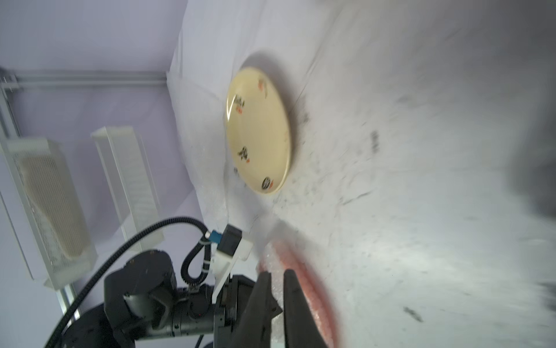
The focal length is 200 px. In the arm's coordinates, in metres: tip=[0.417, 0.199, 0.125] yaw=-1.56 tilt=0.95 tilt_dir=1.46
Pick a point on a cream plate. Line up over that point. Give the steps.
Cream plate: pixel (257, 125)
Spot straight below the gripper: (387, 210)
Error right in the picture ≈ -0.185 m
Error up in the picture ≈ 0.040 m
Picture right, in the arm's axes = (cos(yaw), sin(yaw)) = (cos(-1.56), sin(-1.56)) = (0.011, -1.000)
Picture up, in the arm's axes = (-sin(yaw), cos(yaw)) = (1.000, 0.011)
Move = error right · picture right + error up · picture up = -0.185 · (0.011, -1.000) + 0.040 · (1.000, 0.011) = (0.038, 0.185) m
Target = tip + move = (0.417, 0.199) + (0.038, 0.185) = (0.455, 0.384) m
Distance to move = √(0.038² + 0.185²) = 0.189 m
Lined up to begin with (within 0.02 m)? 0.189 ≥ 0.02, so no
